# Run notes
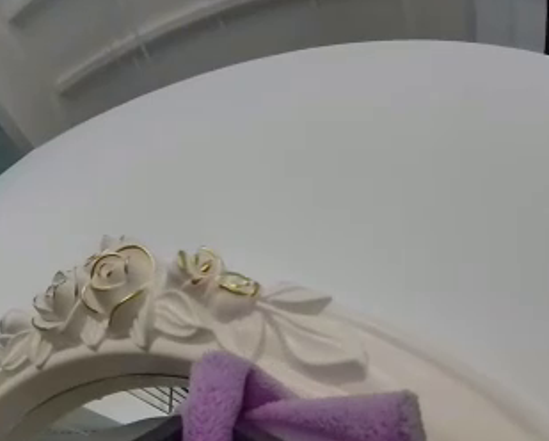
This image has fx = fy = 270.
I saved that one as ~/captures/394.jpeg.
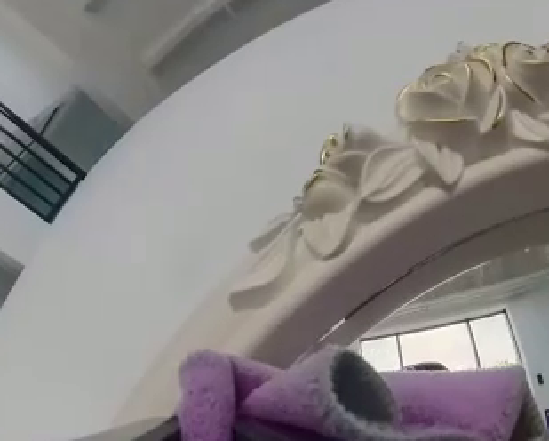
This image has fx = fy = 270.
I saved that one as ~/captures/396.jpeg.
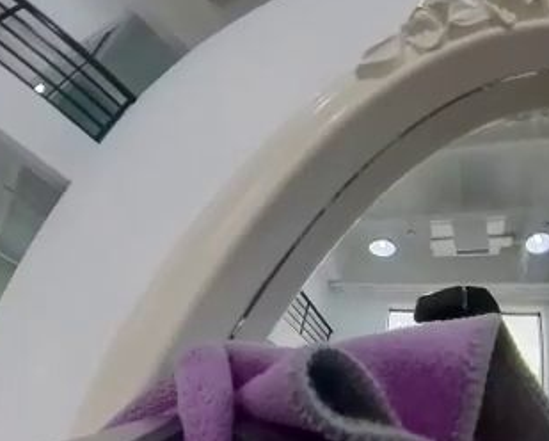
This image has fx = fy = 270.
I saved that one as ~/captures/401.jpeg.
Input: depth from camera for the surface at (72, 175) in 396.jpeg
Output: 240.6 cm.
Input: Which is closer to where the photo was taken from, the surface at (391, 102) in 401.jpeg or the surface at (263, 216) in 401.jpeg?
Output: The surface at (263, 216) in 401.jpeg.
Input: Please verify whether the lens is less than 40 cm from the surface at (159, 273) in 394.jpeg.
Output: Yes.
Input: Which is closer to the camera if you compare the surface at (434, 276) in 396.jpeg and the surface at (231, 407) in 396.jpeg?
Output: The surface at (231, 407) in 396.jpeg.
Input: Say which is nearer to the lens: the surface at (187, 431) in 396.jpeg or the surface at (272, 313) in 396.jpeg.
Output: The surface at (187, 431) in 396.jpeg.
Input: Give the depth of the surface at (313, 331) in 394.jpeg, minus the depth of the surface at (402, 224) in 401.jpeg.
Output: -555.7 cm.
